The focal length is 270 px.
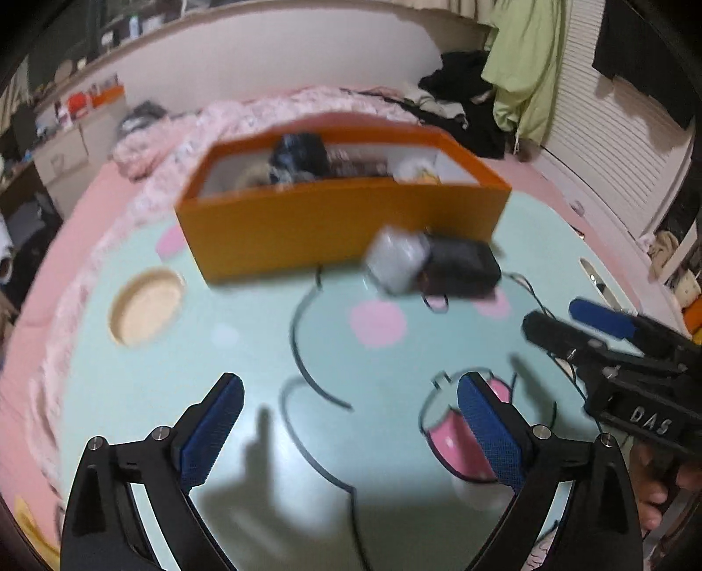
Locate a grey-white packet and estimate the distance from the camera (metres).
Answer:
(397, 259), 0.164 metres

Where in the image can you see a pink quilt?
[184, 132]

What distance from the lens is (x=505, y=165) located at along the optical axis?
785mm

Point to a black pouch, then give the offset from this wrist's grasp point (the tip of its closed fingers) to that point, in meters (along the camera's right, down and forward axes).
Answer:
[463, 268], offset (0.075, -0.055, 0.036)

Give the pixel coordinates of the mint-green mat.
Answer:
(215, 371)

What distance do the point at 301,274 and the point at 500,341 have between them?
15.0cm

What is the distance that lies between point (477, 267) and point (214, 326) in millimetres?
180

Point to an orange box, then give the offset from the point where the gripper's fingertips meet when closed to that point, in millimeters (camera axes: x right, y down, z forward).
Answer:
(334, 220), offset (-10, -83, 32)

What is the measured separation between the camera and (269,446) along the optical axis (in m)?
0.12

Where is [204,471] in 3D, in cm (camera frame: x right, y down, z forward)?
(-4.7, 5.5, 6.4)

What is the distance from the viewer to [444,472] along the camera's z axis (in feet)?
0.37

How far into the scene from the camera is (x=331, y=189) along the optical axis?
14.4cm

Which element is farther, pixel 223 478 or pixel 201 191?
pixel 201 191

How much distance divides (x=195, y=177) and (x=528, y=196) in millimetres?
411

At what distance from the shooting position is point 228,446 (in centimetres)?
11.7

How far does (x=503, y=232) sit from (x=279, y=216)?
225 millimetres

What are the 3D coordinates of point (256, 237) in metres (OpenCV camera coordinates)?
(-0.059, -0.039, 0.160)

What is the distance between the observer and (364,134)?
0.766 ft

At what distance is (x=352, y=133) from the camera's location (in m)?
0.23

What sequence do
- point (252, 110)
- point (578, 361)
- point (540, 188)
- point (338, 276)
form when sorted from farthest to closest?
point (540, 188), point (252, 110), point (338, 276), point (578, 361)

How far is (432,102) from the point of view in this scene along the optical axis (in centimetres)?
95.9

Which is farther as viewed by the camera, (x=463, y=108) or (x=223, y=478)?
(x=463, y=108)
